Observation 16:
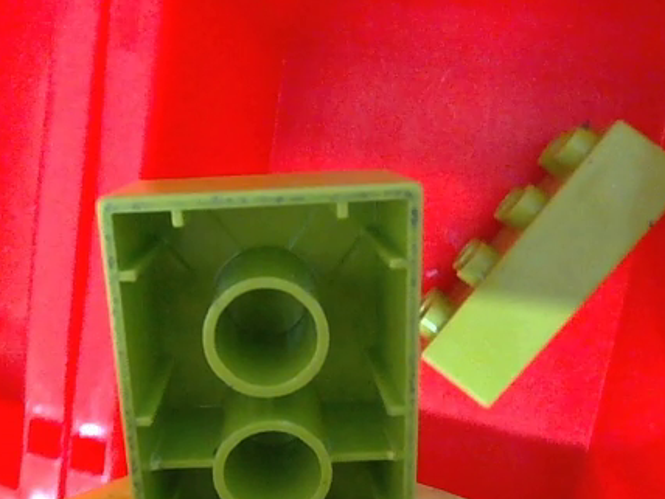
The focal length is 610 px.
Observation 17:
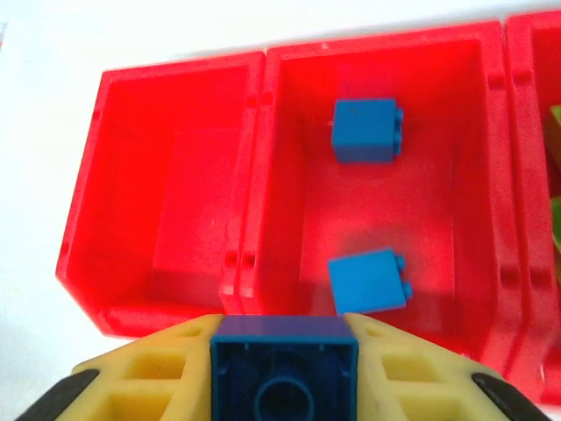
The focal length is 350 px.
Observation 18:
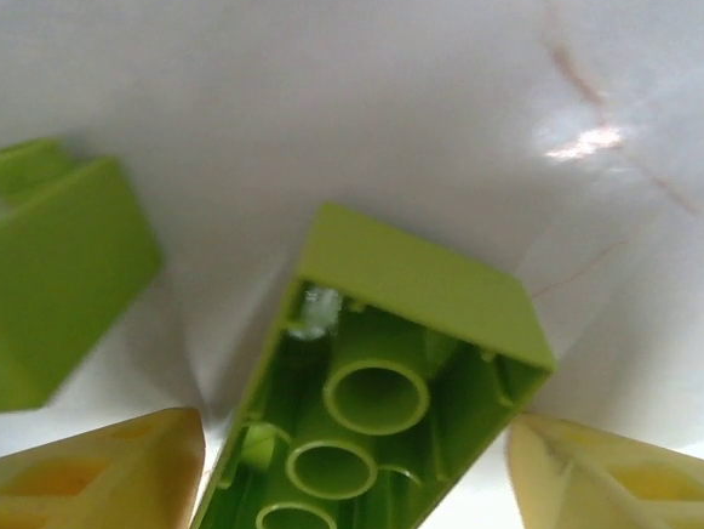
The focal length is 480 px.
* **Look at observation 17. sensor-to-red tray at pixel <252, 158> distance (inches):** 7.4
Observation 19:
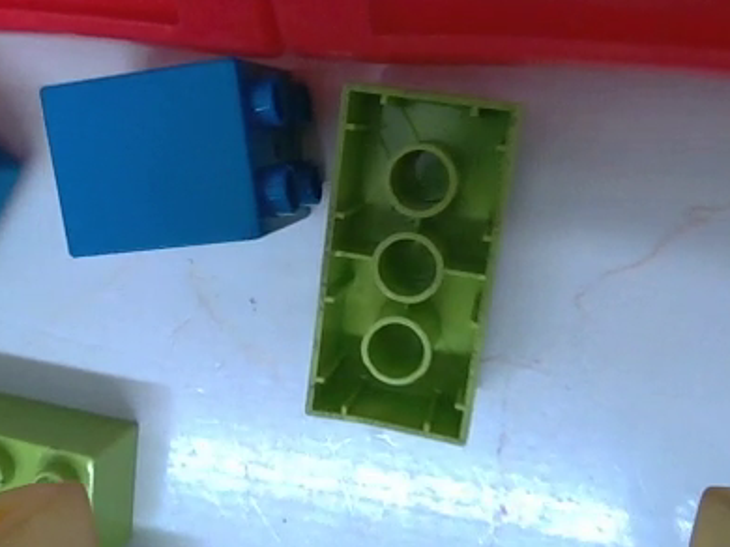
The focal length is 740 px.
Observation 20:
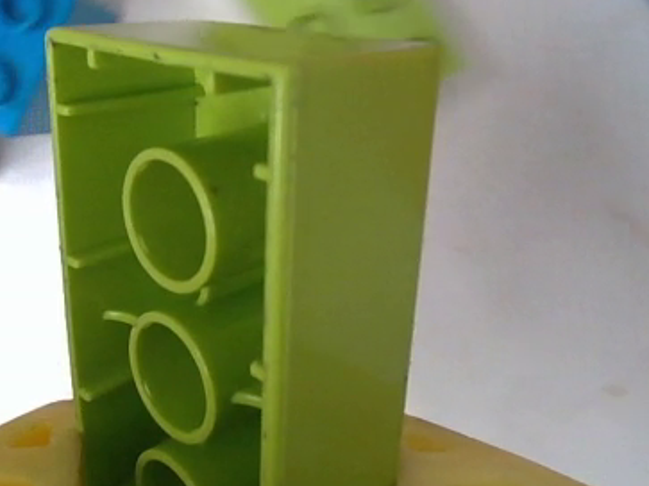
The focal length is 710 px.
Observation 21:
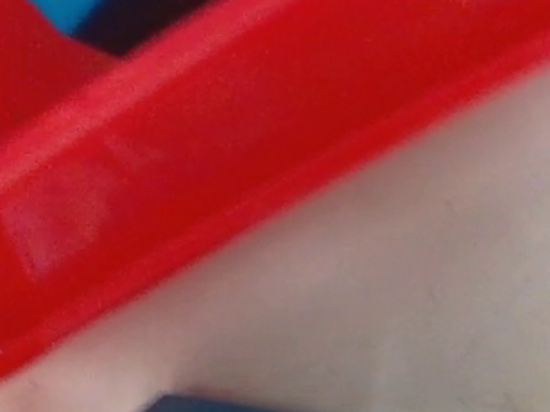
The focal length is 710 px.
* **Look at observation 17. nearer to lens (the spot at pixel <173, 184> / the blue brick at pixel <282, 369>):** blue brick at pixel <282, 369>
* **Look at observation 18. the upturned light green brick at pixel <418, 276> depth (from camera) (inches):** 2.5
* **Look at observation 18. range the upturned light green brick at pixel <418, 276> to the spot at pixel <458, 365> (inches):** 0.8
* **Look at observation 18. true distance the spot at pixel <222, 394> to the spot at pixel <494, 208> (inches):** 2.4
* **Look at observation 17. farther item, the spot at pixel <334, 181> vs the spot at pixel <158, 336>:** spot at pixel <334, 181>
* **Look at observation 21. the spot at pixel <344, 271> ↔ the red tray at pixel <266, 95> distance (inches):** 1.8
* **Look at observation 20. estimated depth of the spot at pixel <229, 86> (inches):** 2.1
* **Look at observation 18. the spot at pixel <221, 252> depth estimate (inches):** 3.0
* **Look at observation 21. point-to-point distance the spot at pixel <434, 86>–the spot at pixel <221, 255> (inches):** 2.1
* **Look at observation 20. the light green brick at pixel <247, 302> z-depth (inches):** 2.7
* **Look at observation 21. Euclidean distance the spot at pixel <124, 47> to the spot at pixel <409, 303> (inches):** 2.3
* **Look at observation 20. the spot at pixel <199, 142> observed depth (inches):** 2.4
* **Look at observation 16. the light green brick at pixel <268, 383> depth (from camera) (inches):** 2.8
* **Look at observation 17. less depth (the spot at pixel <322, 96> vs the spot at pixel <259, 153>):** spot at pixel <259, 153>
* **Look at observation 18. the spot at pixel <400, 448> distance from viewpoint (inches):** 3.0
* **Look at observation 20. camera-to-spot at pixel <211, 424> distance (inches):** 2.6
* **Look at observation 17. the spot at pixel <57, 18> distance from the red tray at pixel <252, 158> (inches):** 15.0
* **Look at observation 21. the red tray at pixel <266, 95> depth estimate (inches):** 3.0
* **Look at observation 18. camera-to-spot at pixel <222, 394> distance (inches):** 3.6
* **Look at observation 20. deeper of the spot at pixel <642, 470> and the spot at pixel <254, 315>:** spot at pixel <642, 470>
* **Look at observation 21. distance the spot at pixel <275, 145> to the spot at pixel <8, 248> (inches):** 1.3
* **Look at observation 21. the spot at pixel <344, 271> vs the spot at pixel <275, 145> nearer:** spot at pixel <275, 145>
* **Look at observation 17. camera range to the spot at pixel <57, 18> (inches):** 15.7
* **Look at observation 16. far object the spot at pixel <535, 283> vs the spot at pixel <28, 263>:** spot at pixel <28, 263>
